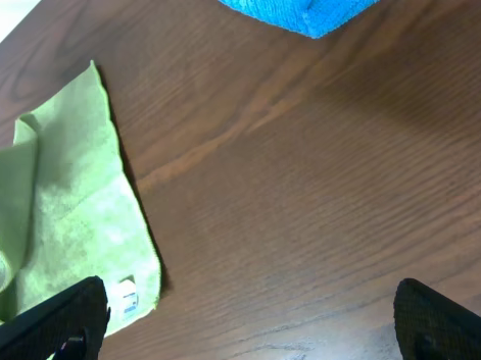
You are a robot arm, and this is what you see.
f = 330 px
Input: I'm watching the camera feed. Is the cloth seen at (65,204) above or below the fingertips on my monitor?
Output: Above
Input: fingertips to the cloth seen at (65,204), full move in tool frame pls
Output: 21.1 cm to the left, 11.0 cm down and 26.2 cm forward
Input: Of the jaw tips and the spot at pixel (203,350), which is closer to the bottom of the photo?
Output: The spot at pixel (203,350)
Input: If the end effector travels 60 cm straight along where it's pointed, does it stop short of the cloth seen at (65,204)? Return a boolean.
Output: False
